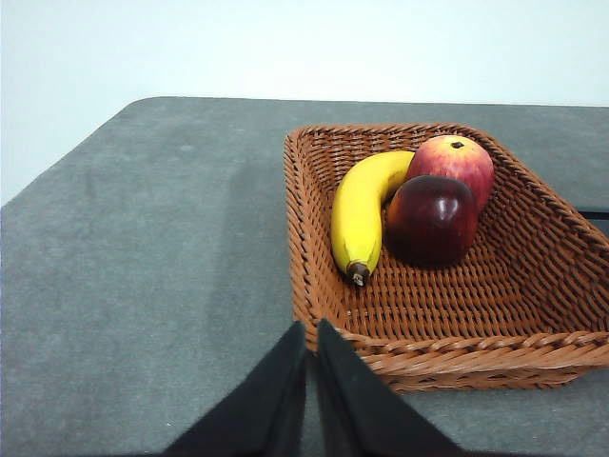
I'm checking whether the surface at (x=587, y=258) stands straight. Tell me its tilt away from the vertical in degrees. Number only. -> 25
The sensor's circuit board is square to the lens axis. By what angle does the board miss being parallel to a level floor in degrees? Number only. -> 57
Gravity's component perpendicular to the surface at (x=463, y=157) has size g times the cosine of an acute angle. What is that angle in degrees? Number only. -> 24
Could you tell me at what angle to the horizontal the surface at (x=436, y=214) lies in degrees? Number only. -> 52
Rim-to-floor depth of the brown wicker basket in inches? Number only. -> 2.0
